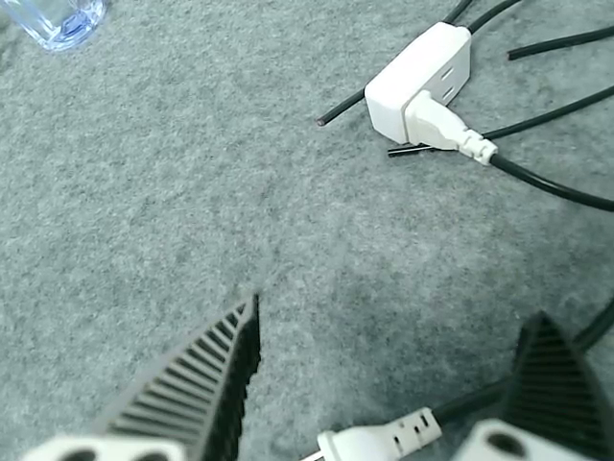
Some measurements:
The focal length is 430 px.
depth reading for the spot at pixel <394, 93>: 16.0 cm.
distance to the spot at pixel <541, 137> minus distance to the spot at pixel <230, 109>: -5.1 cm.
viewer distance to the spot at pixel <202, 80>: 22.9 cm.
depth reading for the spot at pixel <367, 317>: 15.8 cm.
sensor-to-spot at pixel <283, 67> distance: 21.6 cm.
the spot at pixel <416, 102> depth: 16.0 cm.
